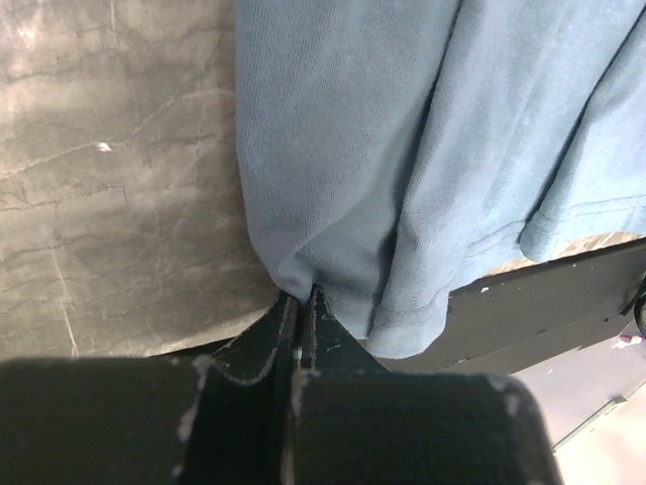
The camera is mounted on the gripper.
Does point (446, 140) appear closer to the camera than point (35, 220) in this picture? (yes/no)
No

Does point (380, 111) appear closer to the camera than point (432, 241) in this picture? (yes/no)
Yes

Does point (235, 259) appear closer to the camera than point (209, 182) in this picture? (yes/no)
No

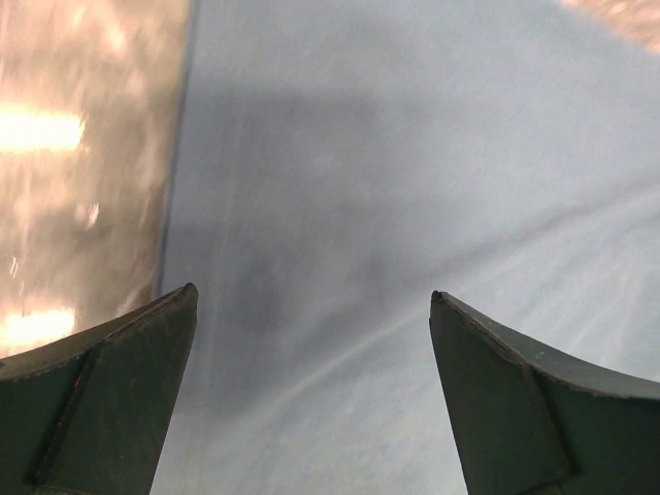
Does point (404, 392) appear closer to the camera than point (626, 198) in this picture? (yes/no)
Yes

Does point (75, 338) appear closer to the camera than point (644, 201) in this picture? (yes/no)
Yes

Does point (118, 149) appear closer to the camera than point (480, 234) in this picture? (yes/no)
Yes

